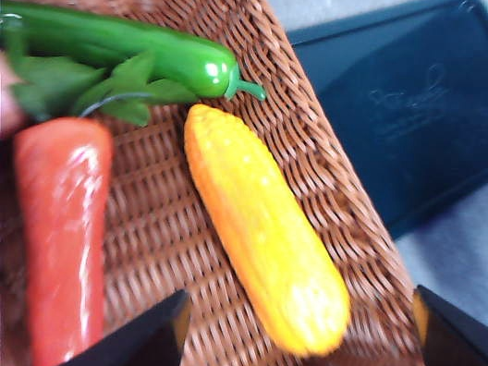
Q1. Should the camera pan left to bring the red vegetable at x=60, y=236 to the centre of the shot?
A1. yes

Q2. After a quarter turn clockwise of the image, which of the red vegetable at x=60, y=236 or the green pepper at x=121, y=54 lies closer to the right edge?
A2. the green pepper

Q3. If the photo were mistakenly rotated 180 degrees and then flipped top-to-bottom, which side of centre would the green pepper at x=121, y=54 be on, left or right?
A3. right

